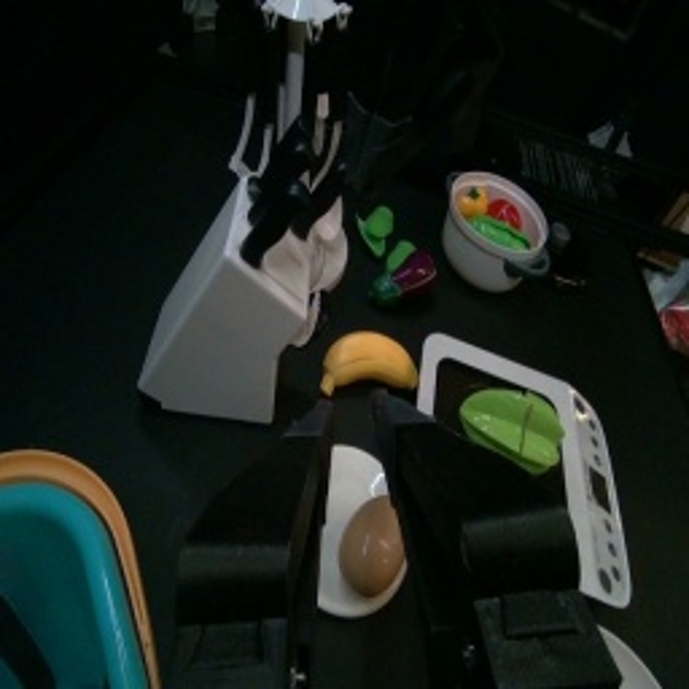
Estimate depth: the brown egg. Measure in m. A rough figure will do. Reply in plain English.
Approximately 0.27 m.
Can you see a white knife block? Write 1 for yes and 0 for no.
1
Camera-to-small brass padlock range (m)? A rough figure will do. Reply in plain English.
This image doesn't seem to have a small brass padlock in it.
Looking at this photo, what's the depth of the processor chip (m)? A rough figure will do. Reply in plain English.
I don't see a processor chip.
